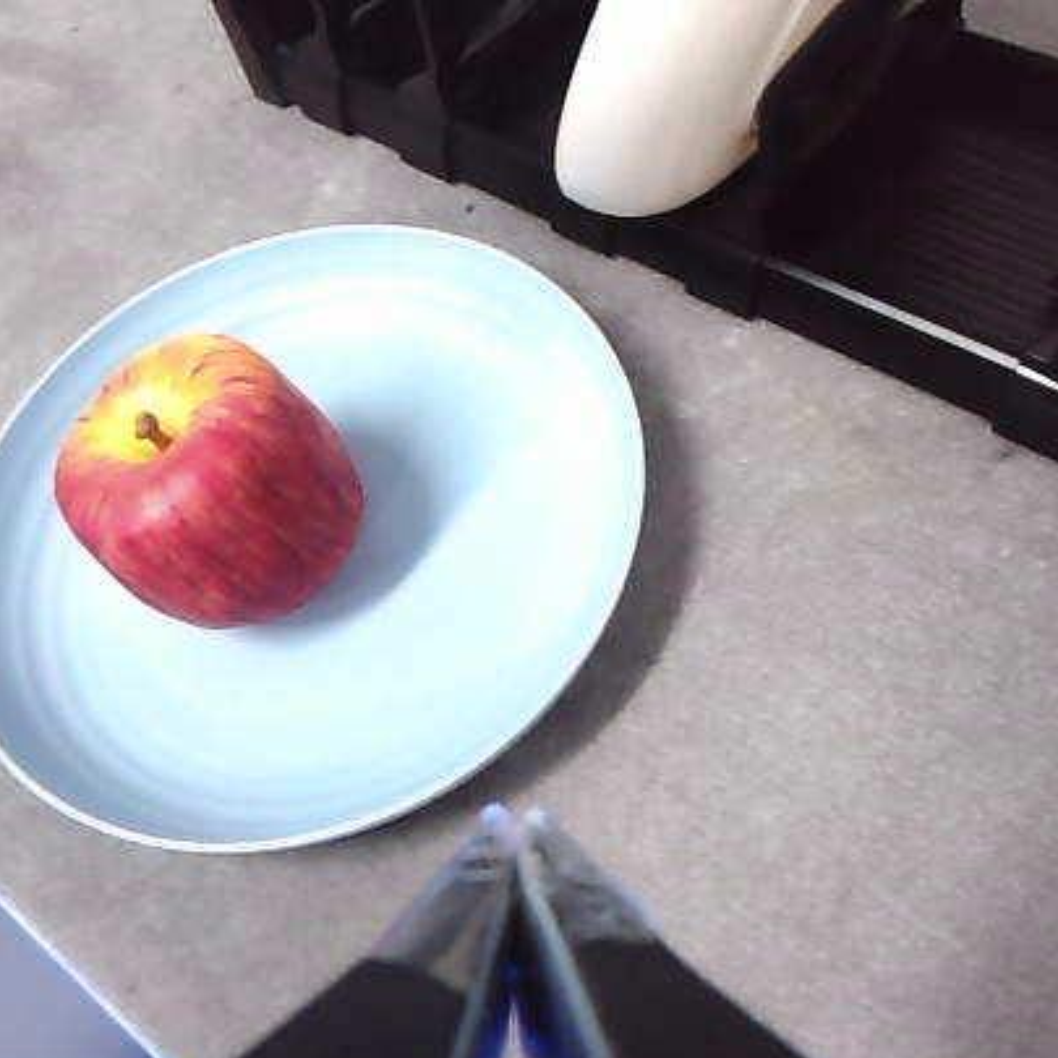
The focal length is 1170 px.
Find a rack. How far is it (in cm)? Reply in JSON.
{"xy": [915, 236], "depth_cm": 34.7}
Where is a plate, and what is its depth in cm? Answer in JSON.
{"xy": [448, 578], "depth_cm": 32.7}
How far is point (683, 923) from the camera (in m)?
0.277
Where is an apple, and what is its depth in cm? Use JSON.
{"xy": [212, 481], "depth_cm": 28.0}
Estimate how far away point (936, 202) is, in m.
0.351
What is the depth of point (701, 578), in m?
0.316
